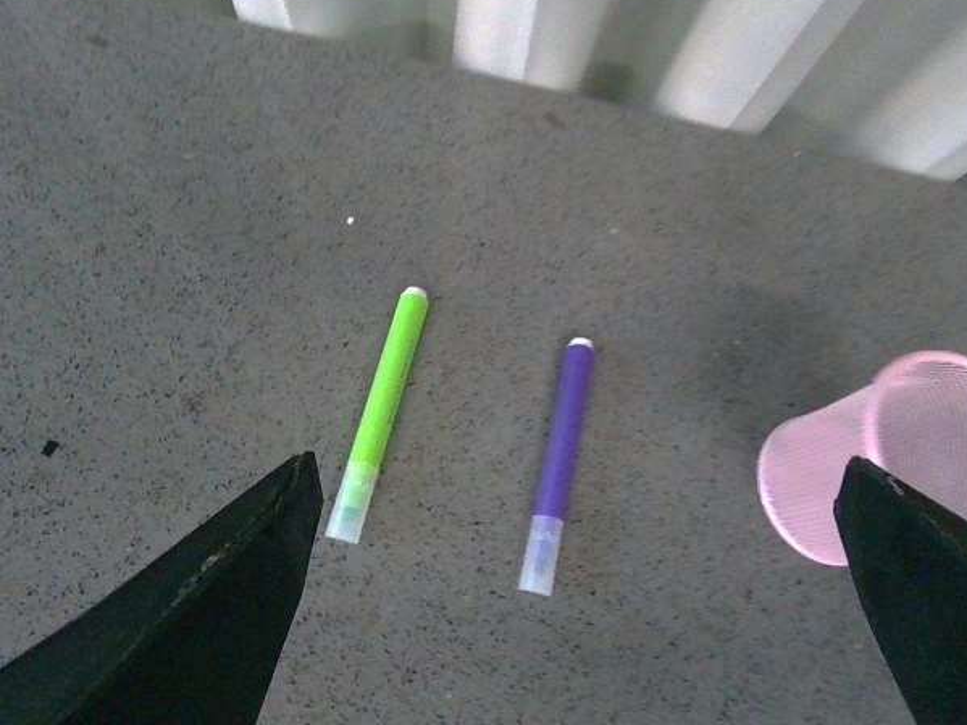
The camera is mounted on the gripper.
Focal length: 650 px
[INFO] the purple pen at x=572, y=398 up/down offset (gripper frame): 12 cm down
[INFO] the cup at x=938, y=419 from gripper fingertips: 28 cm
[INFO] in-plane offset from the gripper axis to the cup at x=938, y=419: 19 cm right, then 11 cm down
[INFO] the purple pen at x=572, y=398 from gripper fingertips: 24 cm
